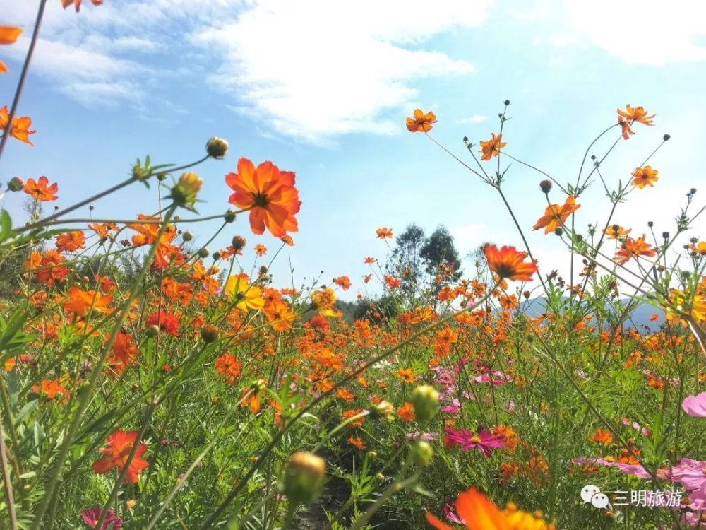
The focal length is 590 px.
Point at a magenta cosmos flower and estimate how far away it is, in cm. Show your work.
Pixel: (475, 440)
Edge pixels: (446, 437), (507, 444)
Apparent size = √((507 − 446)² + (444 − 437)²) = 61 px
Real size ≈ 6.1 cm
Depth = focal length × real size ÷ apparent size = 590 × 6.1 ÷ 61 = 59.0 cm
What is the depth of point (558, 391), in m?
0.551
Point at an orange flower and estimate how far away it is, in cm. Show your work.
Pixel: (265, 196)
Edge pixels: (238, 160), (296, 231)
Apparent size = √((296 − 238)² + (231 − 160)²) = 92 px
Real size ≈ 5.6 cm
Depth = focal length × real size ÷ apparent size = 590 × 5.6 ÷ 92 = 35.9 cm
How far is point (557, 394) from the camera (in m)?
0.544
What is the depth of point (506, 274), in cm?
36.1
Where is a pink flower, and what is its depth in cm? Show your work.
Pixel: (618, 465)
Edge pixels: (572, 458), (658, 475)
Apparent size = √((658 − 572)² + (475 − 458)²) = 88 px
Real size ≈ 6.5 cm
Depth = focal length × real size ÷ apparent size = 590 × 6.5 ÷ 88 = 43.6 cm
